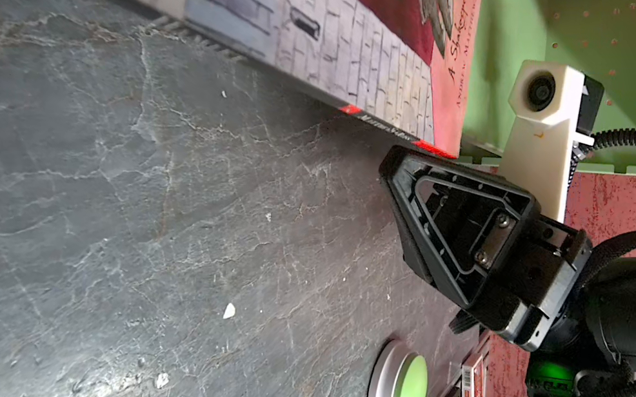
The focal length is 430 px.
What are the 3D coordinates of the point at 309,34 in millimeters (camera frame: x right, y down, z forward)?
(-1, -38, 110)

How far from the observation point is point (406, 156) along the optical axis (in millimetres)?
190

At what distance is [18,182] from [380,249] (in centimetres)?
30.3

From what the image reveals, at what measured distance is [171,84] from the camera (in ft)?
0.779

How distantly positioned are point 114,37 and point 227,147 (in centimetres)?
7.7

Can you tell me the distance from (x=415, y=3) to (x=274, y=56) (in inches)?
3.06

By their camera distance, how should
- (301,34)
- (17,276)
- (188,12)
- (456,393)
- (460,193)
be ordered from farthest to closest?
(456,393), (460,193), (17,276), (301,34), (188,12)

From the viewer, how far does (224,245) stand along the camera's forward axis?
27.5 centimetres

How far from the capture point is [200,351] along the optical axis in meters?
0.269

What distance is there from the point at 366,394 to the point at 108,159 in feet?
1.069

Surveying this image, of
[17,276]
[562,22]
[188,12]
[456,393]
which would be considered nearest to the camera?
[188,12]

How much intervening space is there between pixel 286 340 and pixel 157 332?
10.7cm

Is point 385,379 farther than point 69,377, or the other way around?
point 385,379

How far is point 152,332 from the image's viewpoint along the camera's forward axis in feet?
0.799

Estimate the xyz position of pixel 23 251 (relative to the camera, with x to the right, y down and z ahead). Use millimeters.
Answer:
(-109, 18, 197)

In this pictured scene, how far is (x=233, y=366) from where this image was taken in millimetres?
290

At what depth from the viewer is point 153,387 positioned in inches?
9.74

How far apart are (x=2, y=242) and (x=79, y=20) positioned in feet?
0.285

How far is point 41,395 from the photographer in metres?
0.207

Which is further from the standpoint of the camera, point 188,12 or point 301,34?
point 301,34

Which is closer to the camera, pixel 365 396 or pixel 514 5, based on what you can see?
pixel 514 5

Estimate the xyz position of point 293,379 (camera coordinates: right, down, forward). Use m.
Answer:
(-0.014, 0.127, 0.341)

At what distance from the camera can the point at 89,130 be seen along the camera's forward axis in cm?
21.1
